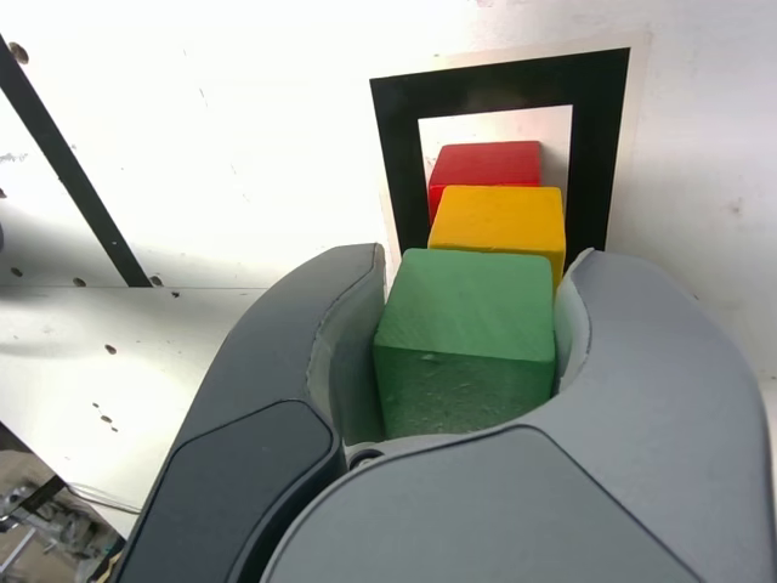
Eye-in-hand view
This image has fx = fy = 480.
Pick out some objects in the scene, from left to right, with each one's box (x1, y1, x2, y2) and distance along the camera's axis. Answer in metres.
red block: [427, 141, 541, 223], 0.183 m
yellow block: [429, 186, 566, 287], 0.150 m

